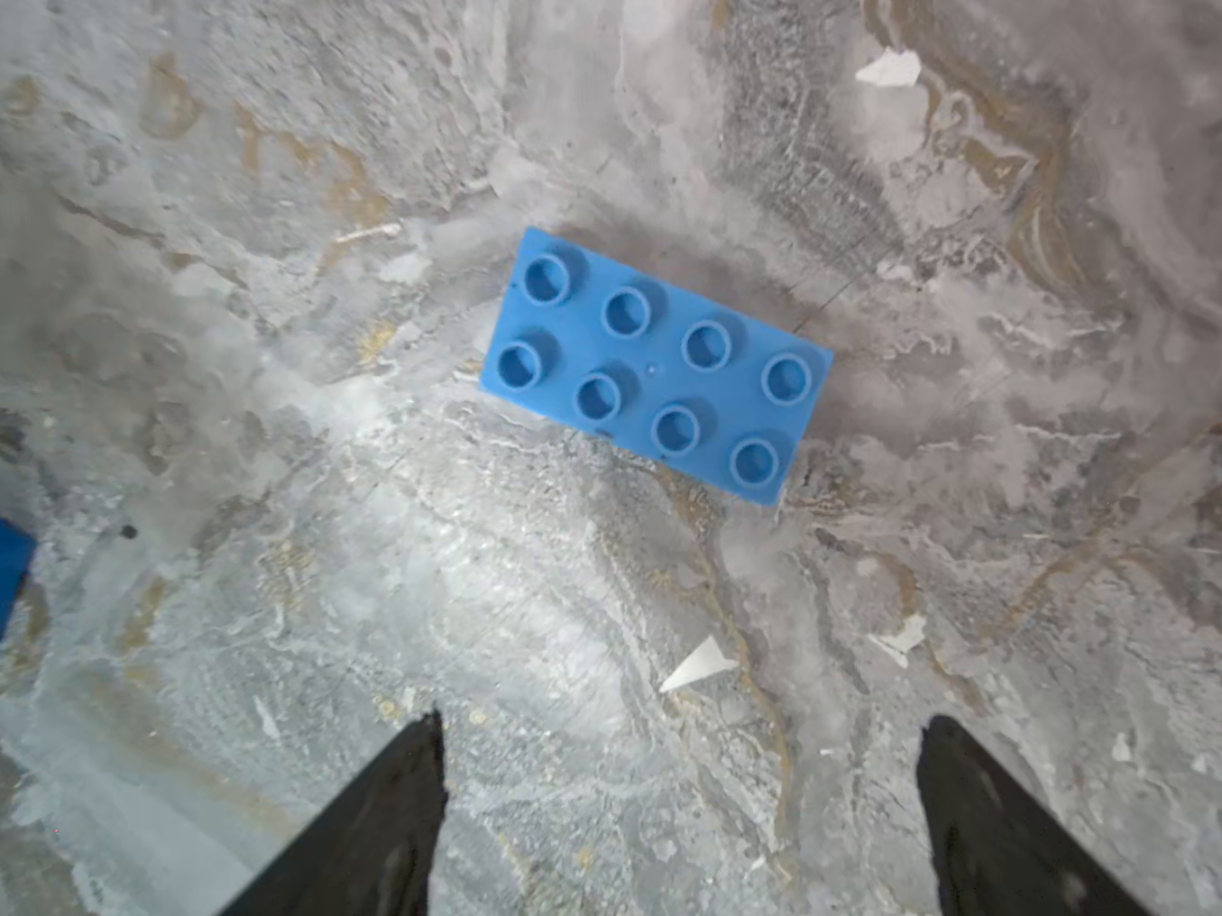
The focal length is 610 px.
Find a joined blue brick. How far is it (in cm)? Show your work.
Position in the image: (625, 357)
Opposite edges: (503, 306), (805, 430)
Size in the image = sqrt((805 - 503)^2 + (430 - 306)^2) = 326 px
Actual size ≈ 6.3 cm
Distance = focal length * actual size / size in the image = 610 * 6.3 / 326 = 11.8 cm
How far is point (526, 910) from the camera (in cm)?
16.3
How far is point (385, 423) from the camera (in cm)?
14.3
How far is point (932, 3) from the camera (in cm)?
12.6
